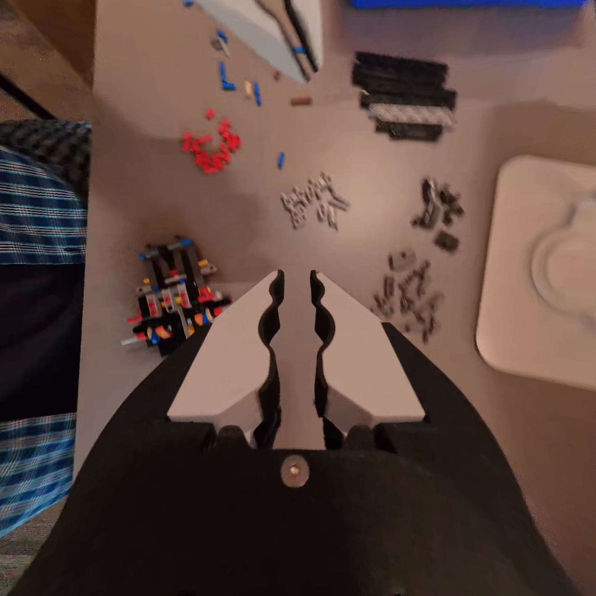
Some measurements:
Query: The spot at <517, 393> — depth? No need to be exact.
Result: 10in
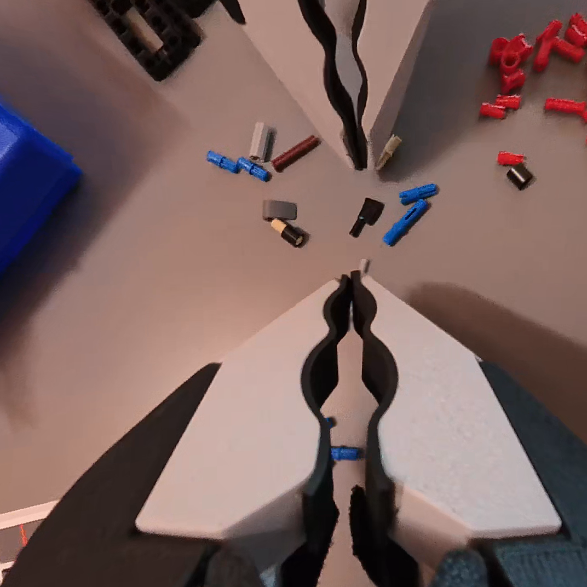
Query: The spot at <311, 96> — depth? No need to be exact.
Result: 6in
